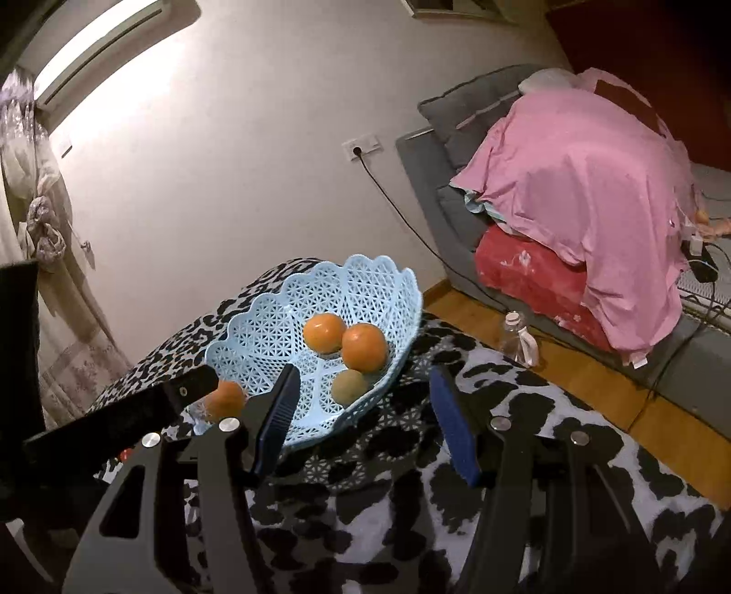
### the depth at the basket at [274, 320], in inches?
11.9

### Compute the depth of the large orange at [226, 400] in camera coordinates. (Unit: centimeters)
17.9

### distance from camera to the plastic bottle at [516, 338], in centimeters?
87.8

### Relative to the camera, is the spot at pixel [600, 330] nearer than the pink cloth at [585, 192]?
No.

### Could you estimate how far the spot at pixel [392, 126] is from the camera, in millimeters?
1200

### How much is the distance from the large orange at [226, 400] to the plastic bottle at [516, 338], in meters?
0.952

